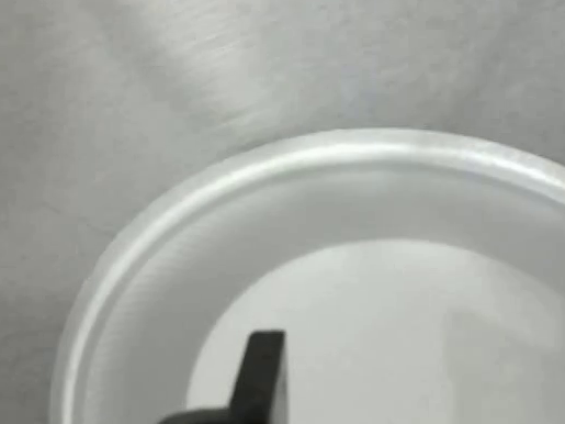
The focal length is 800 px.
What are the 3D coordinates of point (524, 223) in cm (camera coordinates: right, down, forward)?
(6.6, 0.3, 21.6)

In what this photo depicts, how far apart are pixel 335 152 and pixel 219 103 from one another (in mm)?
43

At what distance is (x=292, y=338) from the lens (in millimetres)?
252

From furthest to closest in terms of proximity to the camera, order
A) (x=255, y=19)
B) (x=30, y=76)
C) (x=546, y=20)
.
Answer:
1. (x=30, y=76)
2. (x=255, y=19)
3. (x=546, y=20)

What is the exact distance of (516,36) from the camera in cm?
21.3

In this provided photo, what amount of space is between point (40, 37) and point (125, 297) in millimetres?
84

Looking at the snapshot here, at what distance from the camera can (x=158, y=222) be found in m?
0.245

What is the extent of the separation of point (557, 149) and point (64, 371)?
0.561ft

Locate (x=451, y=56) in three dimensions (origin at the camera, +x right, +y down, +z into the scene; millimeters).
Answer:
(47, -42, 220)

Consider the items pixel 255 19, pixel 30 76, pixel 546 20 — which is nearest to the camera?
pixel 546 20

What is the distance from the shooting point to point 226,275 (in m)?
0.251

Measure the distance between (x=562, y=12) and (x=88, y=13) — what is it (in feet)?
0.452

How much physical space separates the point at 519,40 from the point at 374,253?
0.238 feet

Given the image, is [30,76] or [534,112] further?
[30,76]

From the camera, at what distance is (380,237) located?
23.5cm

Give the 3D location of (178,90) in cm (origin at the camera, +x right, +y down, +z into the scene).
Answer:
(-3.1, -3.6, 24.8)

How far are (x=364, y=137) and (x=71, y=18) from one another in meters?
0.099

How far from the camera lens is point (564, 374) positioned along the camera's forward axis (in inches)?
9.01

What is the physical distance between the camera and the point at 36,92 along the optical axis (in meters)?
0.263

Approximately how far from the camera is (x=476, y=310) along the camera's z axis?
232 millimetres

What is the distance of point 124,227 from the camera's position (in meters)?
0.265

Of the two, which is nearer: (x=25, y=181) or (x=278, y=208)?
(x=278, y=208)

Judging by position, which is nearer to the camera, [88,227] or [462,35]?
[462,35]
